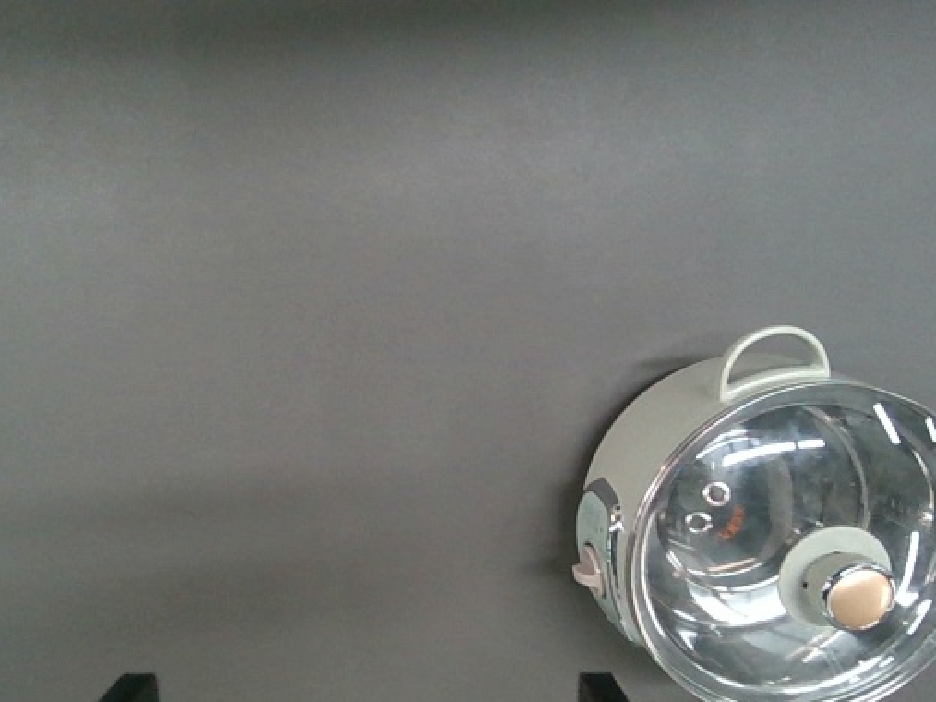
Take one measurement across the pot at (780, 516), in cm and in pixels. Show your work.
Real size ≈ 24.0 cm
Edges: (680, 685), (877, 390)
Apparent size = √((877 - 680)² + (685 - 390)²) = 355 px
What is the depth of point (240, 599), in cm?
62.2
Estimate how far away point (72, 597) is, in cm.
61.9
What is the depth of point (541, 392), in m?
0.581
